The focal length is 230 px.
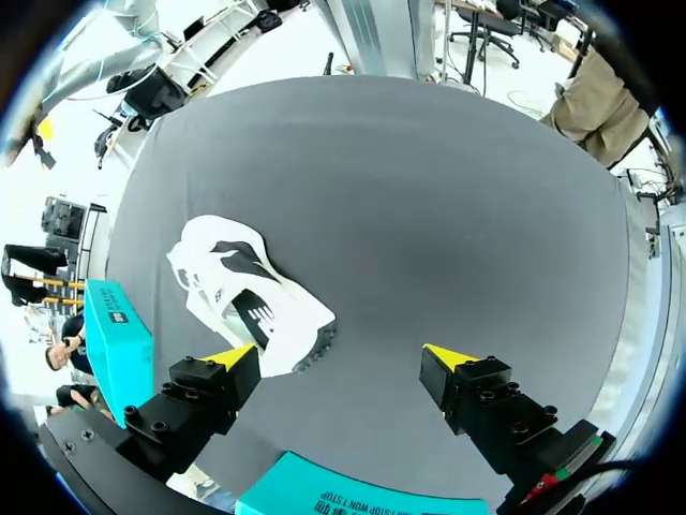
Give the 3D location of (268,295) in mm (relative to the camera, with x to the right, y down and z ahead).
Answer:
(-73, 33, 218)

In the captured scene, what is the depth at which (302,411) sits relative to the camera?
26.6 centimetres

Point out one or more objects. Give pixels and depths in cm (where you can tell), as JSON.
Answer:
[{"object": "dark worktop", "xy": [450, 214], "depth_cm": 25.0}, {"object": "shoe", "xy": [252, 296]}]

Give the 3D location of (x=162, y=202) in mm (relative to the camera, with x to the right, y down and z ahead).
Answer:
(-450, -153, 423)

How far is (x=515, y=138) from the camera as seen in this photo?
0.232 meters

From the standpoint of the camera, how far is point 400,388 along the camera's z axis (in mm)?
238

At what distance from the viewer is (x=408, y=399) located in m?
0.233

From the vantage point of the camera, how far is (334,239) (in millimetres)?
285

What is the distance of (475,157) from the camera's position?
0.814 feet

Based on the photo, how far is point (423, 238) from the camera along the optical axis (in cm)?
25.6

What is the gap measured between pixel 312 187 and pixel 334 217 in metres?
0.059

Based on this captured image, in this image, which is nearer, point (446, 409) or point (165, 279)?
point (446, 409)

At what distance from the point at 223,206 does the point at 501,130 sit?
0.478m

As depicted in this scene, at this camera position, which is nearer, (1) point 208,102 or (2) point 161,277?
(2) point 161,277

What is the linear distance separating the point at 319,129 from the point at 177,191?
1.180 feet

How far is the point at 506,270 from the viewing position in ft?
0.729

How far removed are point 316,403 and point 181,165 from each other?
1.912 ft
